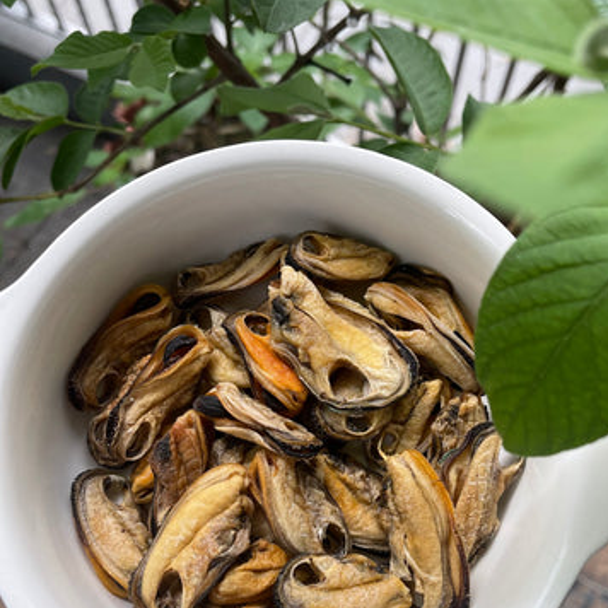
For the log: distance between the point at (374, 417) and the thin branch located at (321, 43)?
18.4 cm.
Along the viewing direction, how far away is the plant leaf located at (552, 146)?
25.7 cm.
Please tell me whether the point at (605, 514) or the thin branch located at (321, 43) is farther from the camera.
The thin branch located at (321, 43).
Work out how far the point at (518, 535) is from the camera's viewpoint.
42.5 cm.
quick q: the point at (402, 369) under 20 cm from the cam?
No.
Let me know the depth of the point at (374, 417).
43.1 cm.
